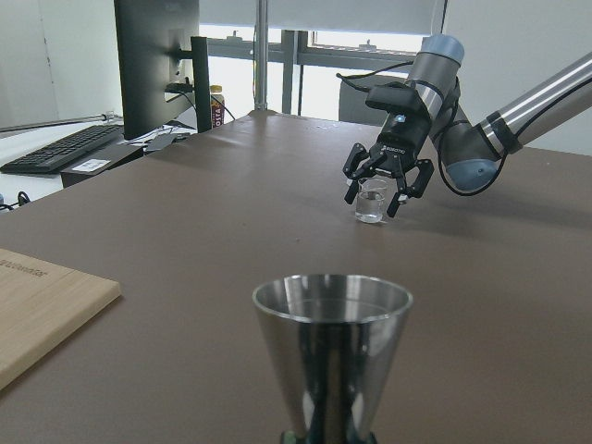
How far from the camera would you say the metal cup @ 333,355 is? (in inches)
The depth is 6.9 in.
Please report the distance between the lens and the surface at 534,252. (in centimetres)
I'd say 63.8 cm.
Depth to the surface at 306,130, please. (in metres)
About 1.231 m from the camera.
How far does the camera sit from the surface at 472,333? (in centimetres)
Somewhere near 46.5 cm.
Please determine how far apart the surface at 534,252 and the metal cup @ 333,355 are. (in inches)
22.5 in
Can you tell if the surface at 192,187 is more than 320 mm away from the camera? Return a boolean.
true
